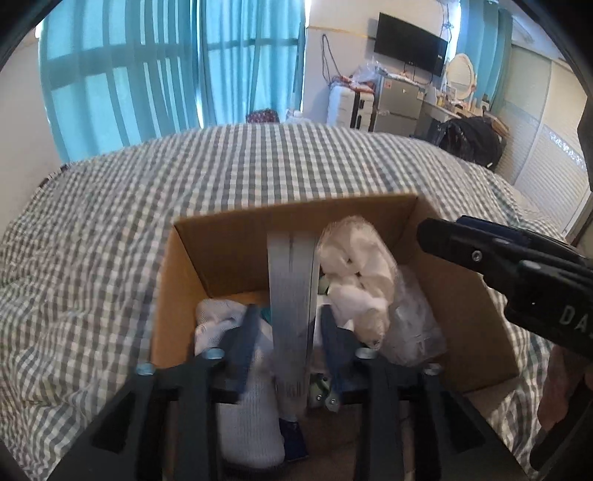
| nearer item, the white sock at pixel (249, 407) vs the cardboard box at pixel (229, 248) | the white sock |
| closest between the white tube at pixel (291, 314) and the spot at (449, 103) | the white tube at pixel (291, 314) |
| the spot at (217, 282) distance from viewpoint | 211 mm |
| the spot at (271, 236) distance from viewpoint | 183 mm |
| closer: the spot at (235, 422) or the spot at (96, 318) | the spot at (235, 422) |
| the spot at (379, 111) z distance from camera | 1403 mm |
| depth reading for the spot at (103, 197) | 309 mm |
